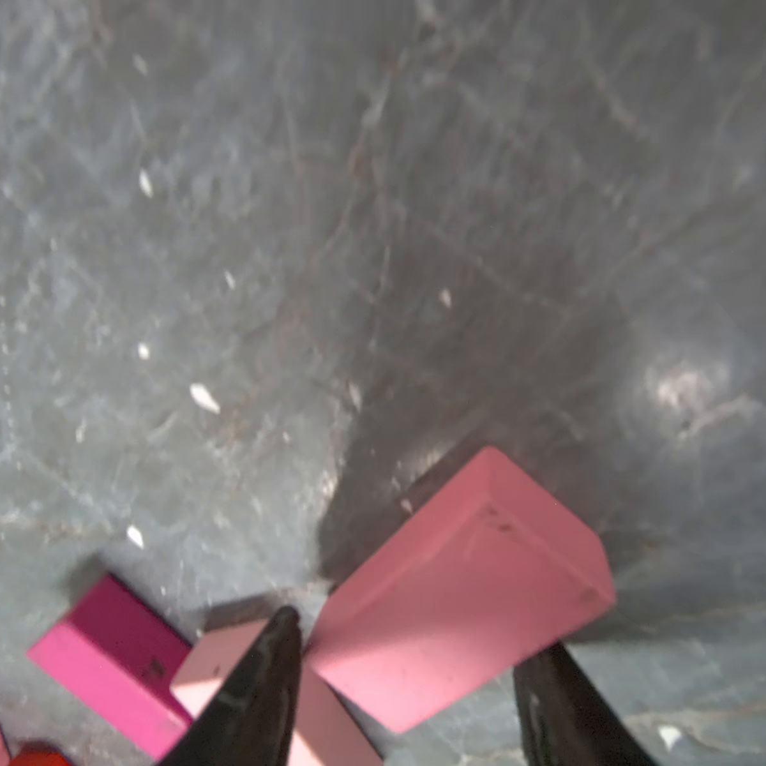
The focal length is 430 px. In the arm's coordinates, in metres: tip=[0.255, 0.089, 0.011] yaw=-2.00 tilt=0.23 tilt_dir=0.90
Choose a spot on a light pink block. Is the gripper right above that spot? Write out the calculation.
Light pink block: at (460, 591)
Spot straight below the gripper: (415, 628)
Offset right in the picture ≈ 0.010 m
Offset up in the picture ≈ 0.023 m
Picture right, in the arm's axes = (cos(yaw), sin(yaw)) = (cos(-2.00), sin(-2.00)) = (-0.416, -0.909)
Picture up, in the arm's axes = (-sin(yaw), cos(yaw)) = (0.909, -0.416)
Move = offset right × picture right + offset up × picture up = 0.010 × (-0.416, -0.909) + 0.023 × (0.909, -0.416) = (0.017, -0.019) m
Goal = tip + move = (0.255, 0.089) + (0.017, -0.019) = (0.272, 0.070) m
Length of the move = √(0.017² + (-0.019)²) = 0.025 m
Lined up (within 0.02 m)? 0.025 ≥ 0.02, so no
